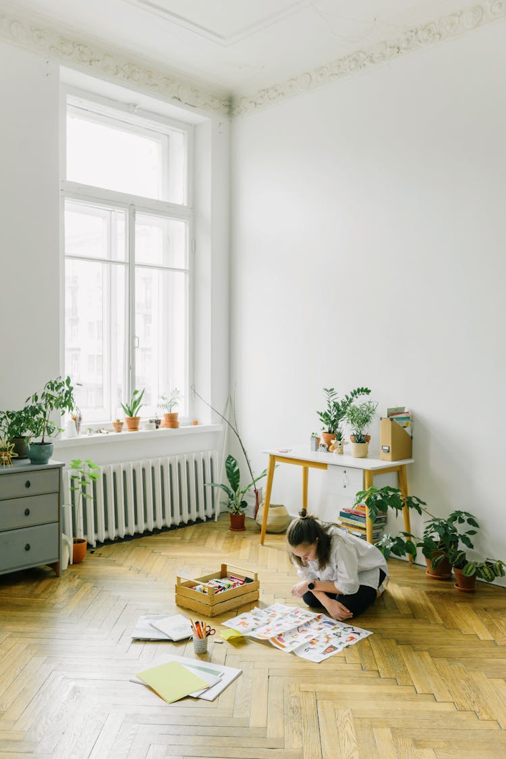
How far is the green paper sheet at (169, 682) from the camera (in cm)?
269.9
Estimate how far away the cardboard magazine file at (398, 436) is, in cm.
418.0
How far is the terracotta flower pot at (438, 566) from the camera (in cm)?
400.0
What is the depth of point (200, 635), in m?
2.965
